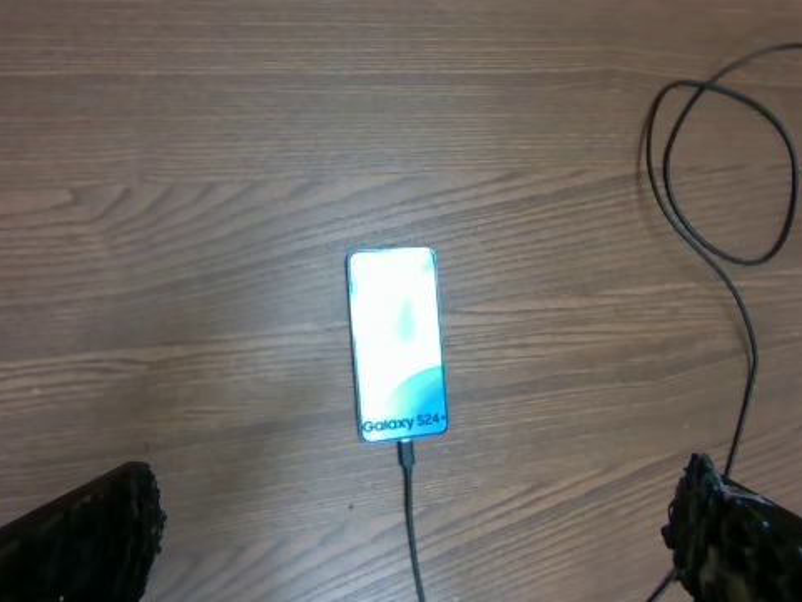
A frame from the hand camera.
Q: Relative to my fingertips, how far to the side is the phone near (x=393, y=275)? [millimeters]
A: Left: 27 millimetres
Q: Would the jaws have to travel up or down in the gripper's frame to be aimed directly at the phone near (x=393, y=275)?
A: Down
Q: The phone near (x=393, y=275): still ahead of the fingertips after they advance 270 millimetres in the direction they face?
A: Yes
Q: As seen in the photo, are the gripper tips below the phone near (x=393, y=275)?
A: Yes
